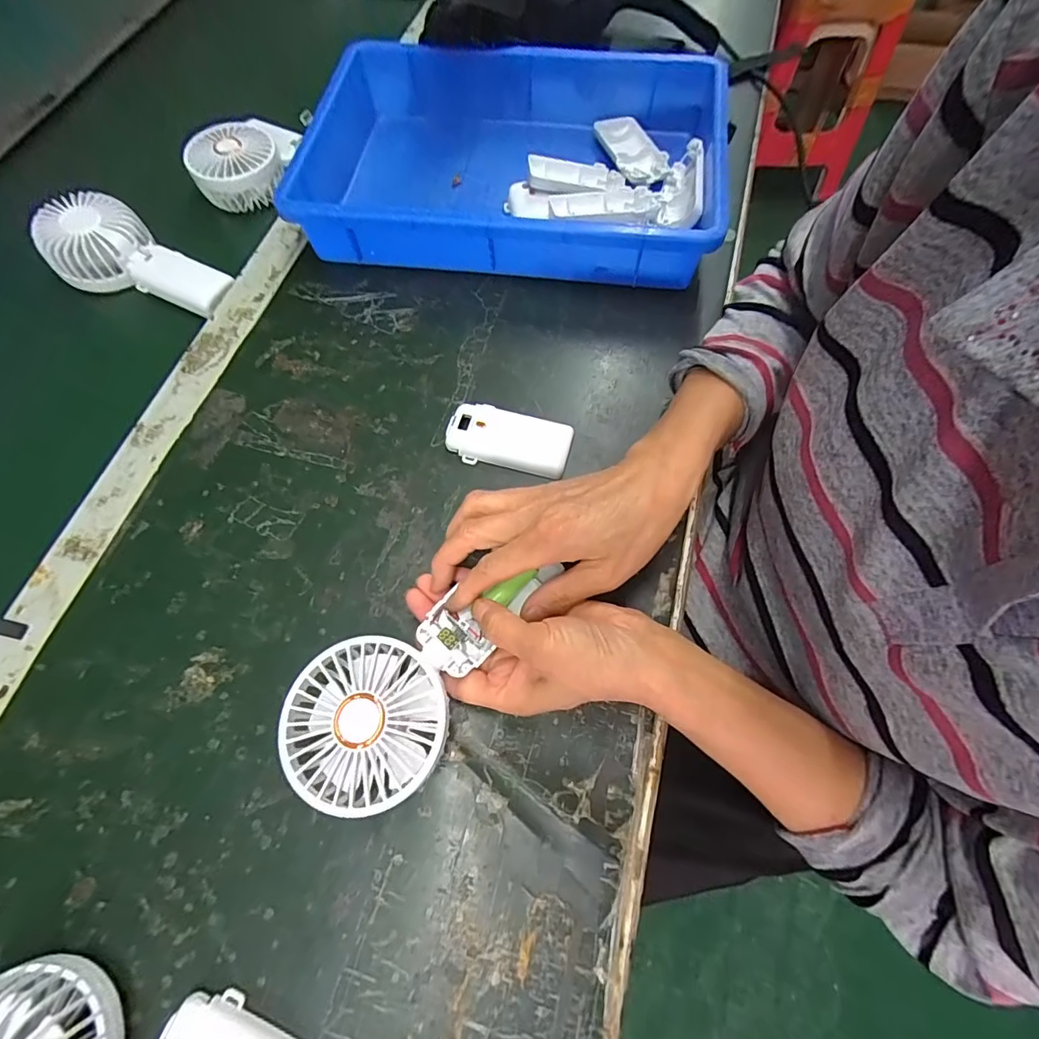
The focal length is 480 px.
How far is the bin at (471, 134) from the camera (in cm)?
44.0
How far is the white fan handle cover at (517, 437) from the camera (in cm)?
36.7
